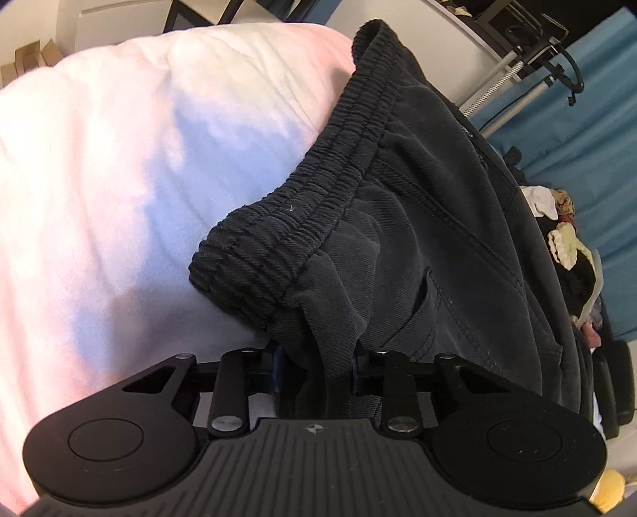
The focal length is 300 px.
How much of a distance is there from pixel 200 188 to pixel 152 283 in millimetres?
69

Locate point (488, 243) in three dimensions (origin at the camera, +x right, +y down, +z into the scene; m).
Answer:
(0.134, -0.018, 0.202)

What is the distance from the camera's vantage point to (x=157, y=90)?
175 millimetres

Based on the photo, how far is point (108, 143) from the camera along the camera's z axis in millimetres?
140

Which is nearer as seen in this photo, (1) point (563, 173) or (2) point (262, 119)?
(2) point (262, 119)

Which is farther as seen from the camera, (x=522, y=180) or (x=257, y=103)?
(x=522, y=180)

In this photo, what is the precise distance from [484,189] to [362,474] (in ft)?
0.734

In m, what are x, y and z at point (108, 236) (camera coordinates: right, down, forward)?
(-0.105, -0.015, 0.126)

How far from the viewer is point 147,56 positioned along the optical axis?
7.28 inches

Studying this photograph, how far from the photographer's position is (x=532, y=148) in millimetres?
1062

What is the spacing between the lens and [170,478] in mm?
42

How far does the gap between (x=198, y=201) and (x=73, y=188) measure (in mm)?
79

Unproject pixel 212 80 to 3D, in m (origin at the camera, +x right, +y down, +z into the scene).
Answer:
(-0.088, -0.160, 0.209)

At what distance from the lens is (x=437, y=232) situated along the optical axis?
205 millimetres

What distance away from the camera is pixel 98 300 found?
0.375 ft

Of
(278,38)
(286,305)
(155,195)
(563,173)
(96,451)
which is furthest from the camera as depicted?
(563,173)

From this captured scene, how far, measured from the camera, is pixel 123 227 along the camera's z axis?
0.436 ft

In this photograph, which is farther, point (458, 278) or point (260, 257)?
point (458, 278)

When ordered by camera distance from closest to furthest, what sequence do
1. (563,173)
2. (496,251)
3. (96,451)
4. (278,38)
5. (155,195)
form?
(96,451) → (155,195) → (496,251) → (278,38) → (563,173)

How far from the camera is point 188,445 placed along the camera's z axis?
0.166ft

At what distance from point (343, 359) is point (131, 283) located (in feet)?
0.350

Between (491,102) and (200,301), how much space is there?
129.0 cm

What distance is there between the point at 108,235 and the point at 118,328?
0.157 feet
